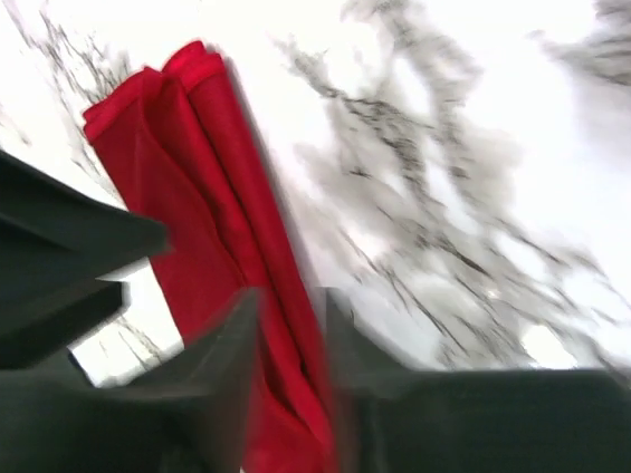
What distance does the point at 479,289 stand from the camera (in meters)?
0.157

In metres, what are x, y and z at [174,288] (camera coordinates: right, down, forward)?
(-0.070, 0.026, 0.217)

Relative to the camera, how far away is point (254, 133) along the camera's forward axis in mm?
184

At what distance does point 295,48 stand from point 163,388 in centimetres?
13.4

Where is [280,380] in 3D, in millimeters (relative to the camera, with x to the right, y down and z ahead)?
(-15, 64, 192)

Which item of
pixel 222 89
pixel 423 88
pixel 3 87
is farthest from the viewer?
pixel 3 87

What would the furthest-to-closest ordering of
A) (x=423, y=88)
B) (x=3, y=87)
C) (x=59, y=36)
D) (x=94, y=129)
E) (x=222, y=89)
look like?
(x=3, y=87) > (x=59, y=36) > (x=94, y=129) > (x=222, y=89) > (x=423, y=88)

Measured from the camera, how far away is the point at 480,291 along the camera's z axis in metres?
0.157

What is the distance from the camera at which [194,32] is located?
18.2cm

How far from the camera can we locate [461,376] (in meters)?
0.034

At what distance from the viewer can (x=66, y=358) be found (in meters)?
0.348

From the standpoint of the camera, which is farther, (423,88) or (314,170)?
(314,170)

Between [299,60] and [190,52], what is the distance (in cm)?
4.7

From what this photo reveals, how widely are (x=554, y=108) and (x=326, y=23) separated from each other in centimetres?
8.0

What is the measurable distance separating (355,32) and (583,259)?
0.105m

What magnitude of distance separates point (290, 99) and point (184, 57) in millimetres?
47

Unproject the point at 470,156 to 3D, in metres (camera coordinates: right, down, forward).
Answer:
(0.051, -0.026, 0.144)

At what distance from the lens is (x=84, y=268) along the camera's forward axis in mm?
128

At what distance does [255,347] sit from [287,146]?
86mm

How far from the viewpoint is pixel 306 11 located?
0.156 m

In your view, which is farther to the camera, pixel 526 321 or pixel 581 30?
pixel 526 321

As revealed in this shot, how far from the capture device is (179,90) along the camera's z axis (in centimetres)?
17.4

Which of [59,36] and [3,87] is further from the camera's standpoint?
[3,87]
